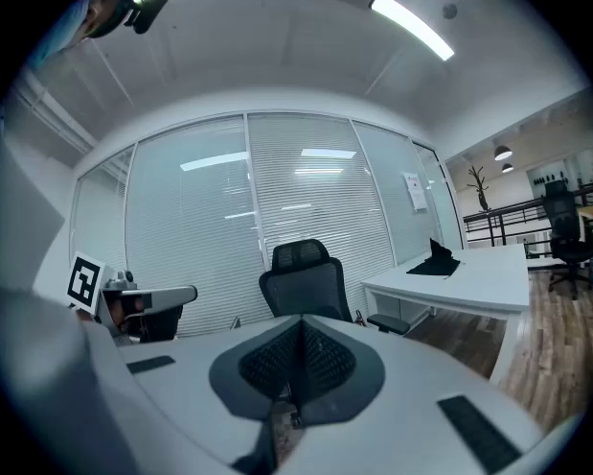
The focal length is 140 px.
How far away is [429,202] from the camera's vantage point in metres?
1.41

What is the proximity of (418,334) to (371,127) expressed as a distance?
2342mm

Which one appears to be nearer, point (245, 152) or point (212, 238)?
point (212, 238)

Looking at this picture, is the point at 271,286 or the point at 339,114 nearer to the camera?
the point at 271,286

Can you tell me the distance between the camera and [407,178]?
1345 mm

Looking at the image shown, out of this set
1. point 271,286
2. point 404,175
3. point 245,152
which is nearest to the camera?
point 271,286

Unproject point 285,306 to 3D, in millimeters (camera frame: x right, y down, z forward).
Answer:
(-68, 400, 790)

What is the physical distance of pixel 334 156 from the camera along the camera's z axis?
3.808 ft

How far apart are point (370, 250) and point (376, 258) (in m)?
0.10

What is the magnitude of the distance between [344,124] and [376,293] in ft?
5.42

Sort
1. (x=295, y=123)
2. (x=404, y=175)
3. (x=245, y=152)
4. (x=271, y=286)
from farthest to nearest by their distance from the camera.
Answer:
(x=404, y=175), (x=295, y=123), (x=245, y=152), (x=271, y=286)

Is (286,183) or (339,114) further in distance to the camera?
(339,114)

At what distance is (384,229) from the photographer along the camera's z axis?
116.8 centimetres

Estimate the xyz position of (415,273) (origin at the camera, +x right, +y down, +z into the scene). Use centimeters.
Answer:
(82.7, 24.4, 82.0)

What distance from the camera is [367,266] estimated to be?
1080 mm

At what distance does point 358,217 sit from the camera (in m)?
1.12

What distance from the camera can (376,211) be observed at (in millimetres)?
1171

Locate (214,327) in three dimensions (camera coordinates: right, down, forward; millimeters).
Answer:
(-542, 583, 783)

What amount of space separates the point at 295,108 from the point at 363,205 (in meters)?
1.13

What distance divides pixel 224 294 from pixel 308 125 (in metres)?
1.55

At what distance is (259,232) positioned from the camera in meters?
0.94

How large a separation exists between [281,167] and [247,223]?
49.4 centimetres

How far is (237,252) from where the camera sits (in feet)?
2.92
